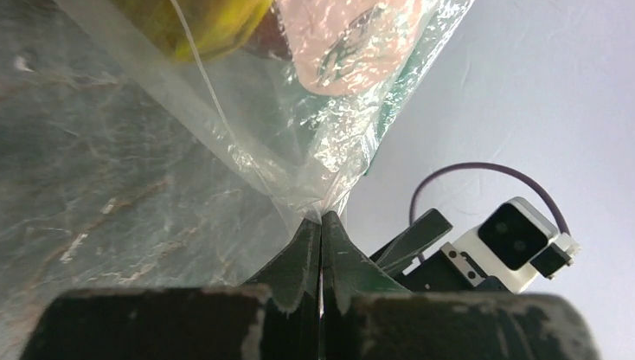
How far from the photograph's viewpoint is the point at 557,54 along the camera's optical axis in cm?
64.8

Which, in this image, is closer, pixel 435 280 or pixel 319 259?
pixel 319 259

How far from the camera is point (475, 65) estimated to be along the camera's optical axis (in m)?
0.682

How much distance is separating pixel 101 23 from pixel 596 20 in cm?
78.9

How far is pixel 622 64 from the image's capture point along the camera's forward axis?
24.66 inches

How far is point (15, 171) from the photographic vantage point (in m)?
0.099

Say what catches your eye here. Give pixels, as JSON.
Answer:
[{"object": "banana", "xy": [205, 9]}]

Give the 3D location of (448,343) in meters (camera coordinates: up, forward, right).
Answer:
(-0.013, 0.031, 0.011)

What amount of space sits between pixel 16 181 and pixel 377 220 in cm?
69.5

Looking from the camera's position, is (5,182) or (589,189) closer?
(5,182)

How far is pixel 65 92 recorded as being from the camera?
0.106 m

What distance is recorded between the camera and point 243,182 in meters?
0.246

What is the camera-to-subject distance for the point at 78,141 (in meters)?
0.115

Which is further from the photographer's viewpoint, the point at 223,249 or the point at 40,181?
the point at 223,249

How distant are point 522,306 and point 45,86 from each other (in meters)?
0.119

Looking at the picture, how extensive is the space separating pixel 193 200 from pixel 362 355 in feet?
0.565

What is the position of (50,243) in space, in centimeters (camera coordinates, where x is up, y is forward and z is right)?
(-2.0, 11.6, -8.2)

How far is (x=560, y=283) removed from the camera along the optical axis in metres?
0.693
